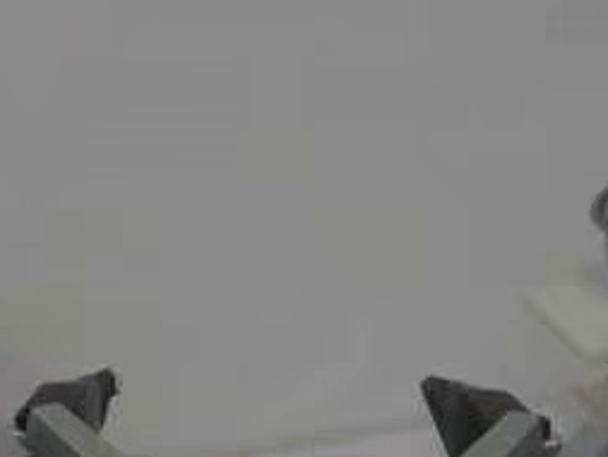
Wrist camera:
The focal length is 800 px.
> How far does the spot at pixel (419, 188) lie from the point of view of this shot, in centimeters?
64.1 centimeters.
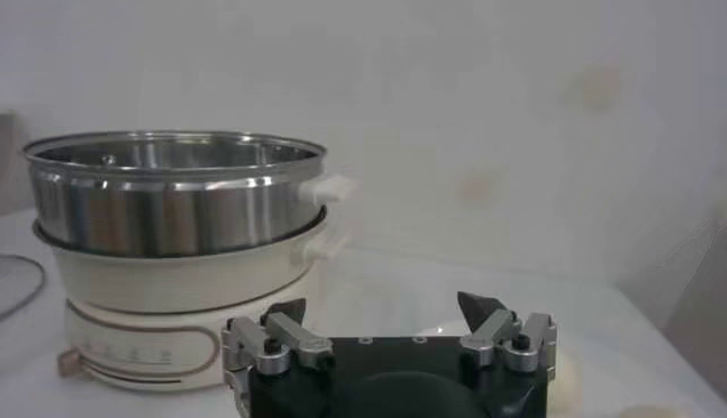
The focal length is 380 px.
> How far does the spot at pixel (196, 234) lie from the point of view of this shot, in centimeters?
31.9 centimeters.
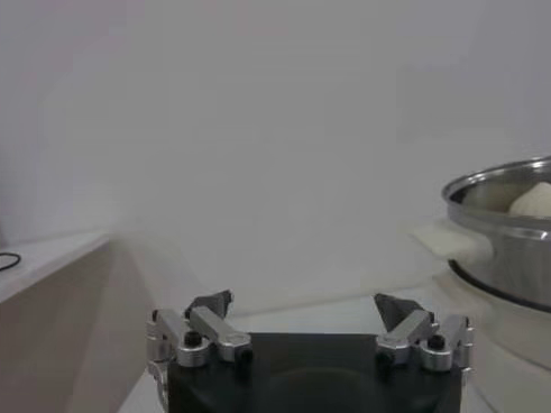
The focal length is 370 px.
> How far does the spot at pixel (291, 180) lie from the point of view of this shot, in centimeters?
64.0 centimeters.
